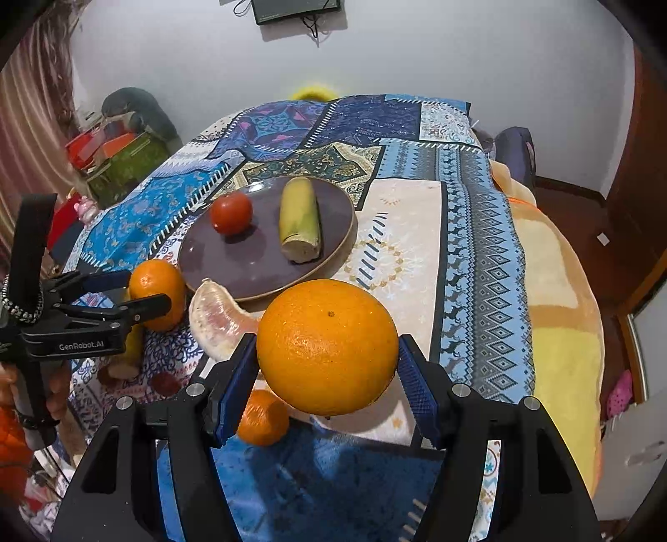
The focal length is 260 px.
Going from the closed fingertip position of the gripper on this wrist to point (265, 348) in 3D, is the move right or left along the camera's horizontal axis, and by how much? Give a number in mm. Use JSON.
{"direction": "left", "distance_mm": 25}

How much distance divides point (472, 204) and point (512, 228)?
0.053 meters

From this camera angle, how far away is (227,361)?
0.091 m

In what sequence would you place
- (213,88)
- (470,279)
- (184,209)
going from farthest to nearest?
(213,88) → (184,209) → (470,279)

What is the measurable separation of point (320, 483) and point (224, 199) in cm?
26.8

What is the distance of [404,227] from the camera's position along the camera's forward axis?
0.247 metres

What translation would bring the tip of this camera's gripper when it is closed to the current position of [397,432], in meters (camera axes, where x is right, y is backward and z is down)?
(0.045, -0.009, 0.063)

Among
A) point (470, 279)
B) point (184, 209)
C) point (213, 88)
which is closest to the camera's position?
point (470, 279)

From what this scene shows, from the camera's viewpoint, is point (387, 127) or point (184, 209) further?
point (387, 127)

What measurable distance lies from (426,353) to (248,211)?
0.220m

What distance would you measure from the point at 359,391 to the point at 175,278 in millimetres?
188

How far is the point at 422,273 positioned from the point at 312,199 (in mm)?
127

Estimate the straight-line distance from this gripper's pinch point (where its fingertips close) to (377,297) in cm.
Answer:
9.2

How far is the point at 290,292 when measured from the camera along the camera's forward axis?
0.112 metres

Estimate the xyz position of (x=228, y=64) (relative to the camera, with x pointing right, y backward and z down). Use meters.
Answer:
(-0.507, -0.937, -1.110)

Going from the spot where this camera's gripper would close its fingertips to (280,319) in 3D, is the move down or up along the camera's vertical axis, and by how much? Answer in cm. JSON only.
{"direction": "up", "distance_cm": 1.9}

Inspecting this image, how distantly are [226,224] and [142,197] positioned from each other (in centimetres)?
27.1

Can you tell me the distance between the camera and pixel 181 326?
0.703ft

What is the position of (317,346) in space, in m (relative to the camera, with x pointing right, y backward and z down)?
(-0.003, -0.092, 0.026)

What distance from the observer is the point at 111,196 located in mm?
1122

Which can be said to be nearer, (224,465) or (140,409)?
(140,409)

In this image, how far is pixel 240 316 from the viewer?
18.8 cm

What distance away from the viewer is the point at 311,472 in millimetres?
128

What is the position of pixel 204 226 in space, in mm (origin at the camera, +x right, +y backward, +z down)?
(-149, -289, -62)

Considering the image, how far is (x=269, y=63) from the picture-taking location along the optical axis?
37.22 inches

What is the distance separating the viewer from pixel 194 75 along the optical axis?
96.8 cm

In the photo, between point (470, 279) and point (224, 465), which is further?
point (470, 279)
